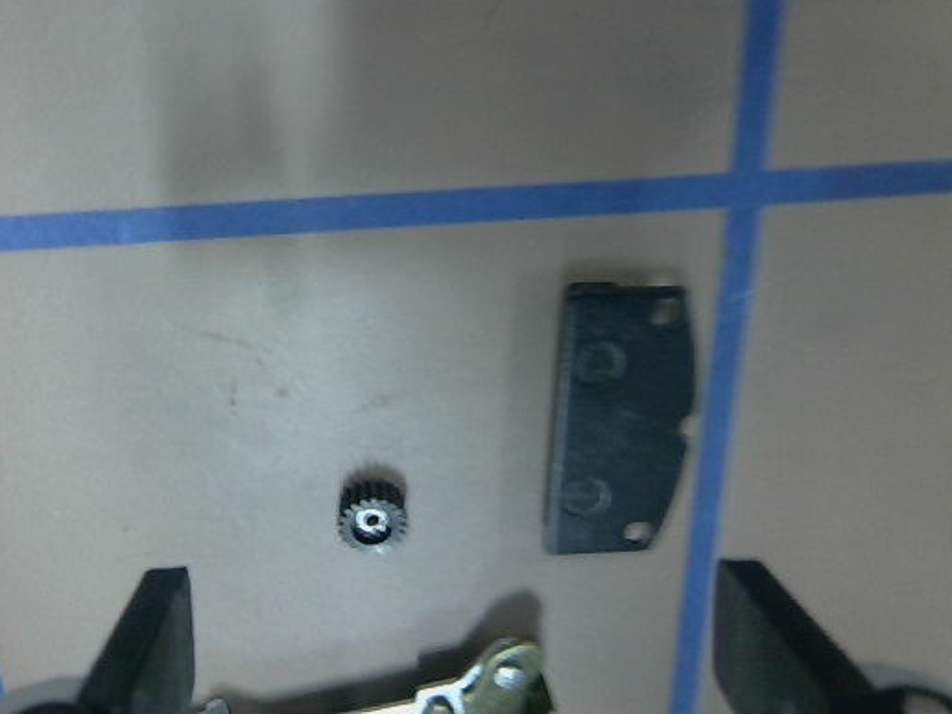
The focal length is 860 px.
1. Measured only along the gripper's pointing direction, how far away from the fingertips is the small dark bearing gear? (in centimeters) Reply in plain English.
For the fingertips to be even with the small dark bearing gear, the arm must advance 11 centimeters.
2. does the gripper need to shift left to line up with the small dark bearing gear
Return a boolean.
True
